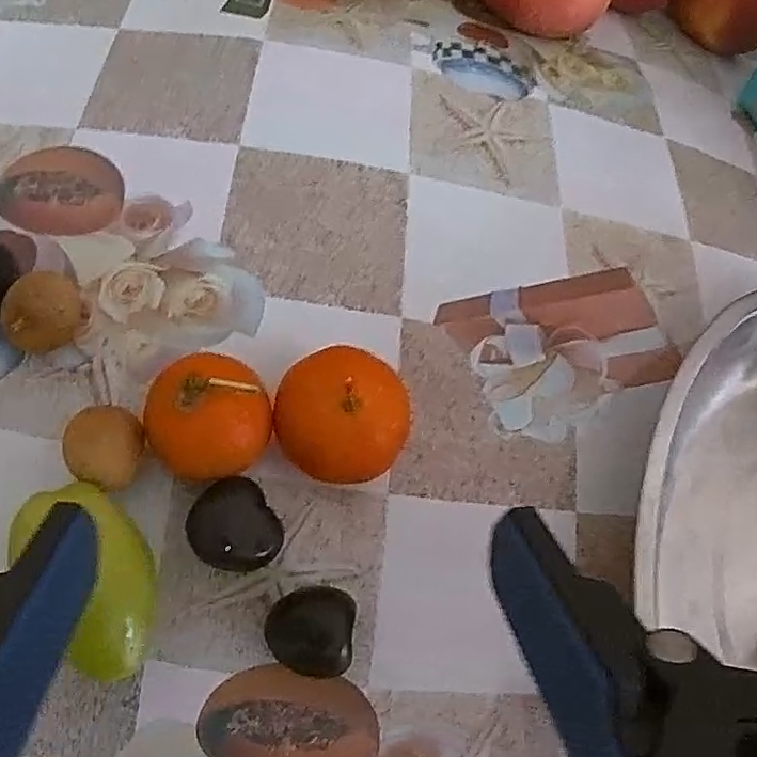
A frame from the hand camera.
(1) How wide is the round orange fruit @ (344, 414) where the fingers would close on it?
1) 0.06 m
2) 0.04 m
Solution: 2
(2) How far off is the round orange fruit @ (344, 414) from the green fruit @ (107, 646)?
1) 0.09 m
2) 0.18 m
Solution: 1
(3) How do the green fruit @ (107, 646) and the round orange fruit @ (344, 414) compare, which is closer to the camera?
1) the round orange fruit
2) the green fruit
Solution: 2
